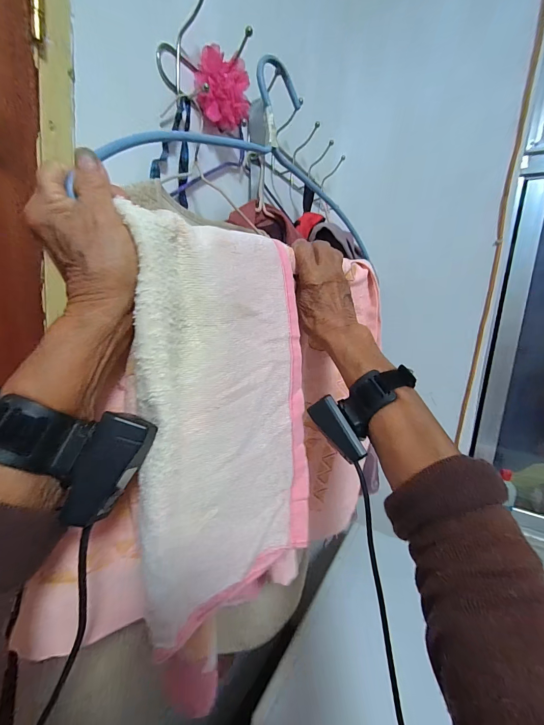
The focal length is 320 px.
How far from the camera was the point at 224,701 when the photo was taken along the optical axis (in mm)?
861

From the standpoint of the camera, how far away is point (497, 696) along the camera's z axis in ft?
0.51

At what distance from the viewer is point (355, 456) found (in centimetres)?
30.7

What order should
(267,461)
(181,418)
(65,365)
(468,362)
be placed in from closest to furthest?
(65,365)
(181,418)
(267,461)
(468,362)

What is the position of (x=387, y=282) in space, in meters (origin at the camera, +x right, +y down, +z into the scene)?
(0.392, -0.271, 1.089)

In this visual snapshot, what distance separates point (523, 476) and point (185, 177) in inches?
48.94

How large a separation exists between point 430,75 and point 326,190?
1.359ft

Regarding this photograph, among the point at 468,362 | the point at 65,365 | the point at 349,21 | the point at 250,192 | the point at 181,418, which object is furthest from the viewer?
the point at 349,21

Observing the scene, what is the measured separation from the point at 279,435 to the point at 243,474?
5.4 centimetres

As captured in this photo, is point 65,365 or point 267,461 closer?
point 65,365

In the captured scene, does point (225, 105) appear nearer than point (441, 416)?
Yes

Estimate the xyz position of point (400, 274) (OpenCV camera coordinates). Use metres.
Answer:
(0.419, -0.287, 1.049)

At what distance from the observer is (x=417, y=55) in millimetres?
871

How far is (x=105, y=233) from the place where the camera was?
20.2cm

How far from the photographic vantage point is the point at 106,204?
20.8 centimetres

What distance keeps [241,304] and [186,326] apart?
0.06 metres

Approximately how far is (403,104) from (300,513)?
114.7 centimetres

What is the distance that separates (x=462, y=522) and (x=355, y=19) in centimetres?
129.8

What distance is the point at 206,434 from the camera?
0.27 metres

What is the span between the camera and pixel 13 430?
0.18 m

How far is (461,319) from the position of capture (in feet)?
2.83

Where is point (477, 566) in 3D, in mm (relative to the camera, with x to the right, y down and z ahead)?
(127, 127, 199)

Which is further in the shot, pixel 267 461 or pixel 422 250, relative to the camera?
pixel 422 250
